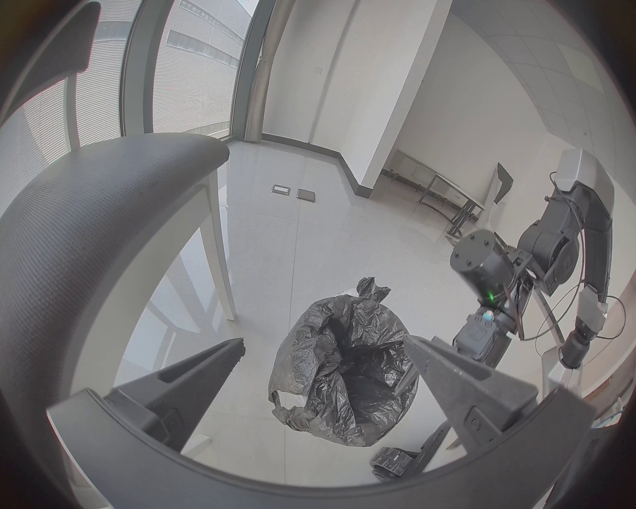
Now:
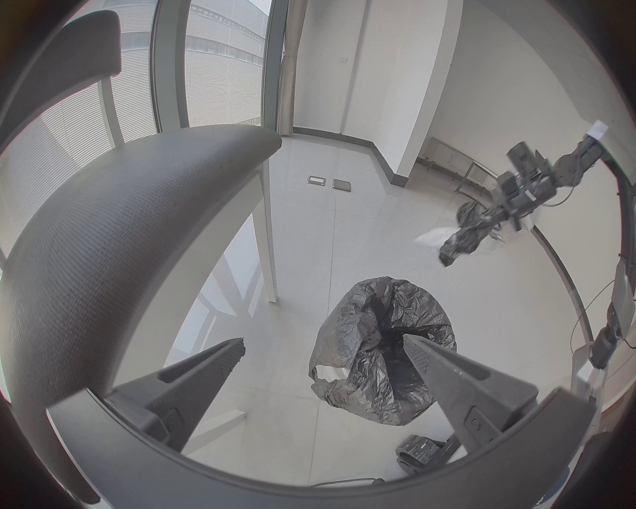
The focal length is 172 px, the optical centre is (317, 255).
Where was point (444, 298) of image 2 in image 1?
[407, 307]
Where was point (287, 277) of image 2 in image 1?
[246, 292]
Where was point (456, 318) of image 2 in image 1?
[421, 326]
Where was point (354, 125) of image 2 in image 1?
[323, 135]
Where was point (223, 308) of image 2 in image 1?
[180, 326]
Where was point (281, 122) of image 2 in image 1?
[250, 127]
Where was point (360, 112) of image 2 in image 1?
[329, 123]
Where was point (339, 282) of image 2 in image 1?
[300, 296]
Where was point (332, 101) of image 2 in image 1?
[303, 110]
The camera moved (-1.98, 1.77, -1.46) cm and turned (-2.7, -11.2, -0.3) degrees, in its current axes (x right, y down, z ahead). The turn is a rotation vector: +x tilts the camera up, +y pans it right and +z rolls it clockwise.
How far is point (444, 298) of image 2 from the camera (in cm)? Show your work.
Match in image 1: (407, 307)
Lens distortion: too large to triangulate
Depth: about 64.6 cm
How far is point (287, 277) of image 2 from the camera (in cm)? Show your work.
Match in image 1: (246, 292)
Lens distortion: small
With the camera's turn undone = (246, 292) rotated by (2.7, 11.2, 0.3) degrees = (283, 281)
Shift in x = 283 - 287 = -4 px, too small to triangulate
Depth: about 60.1 cm
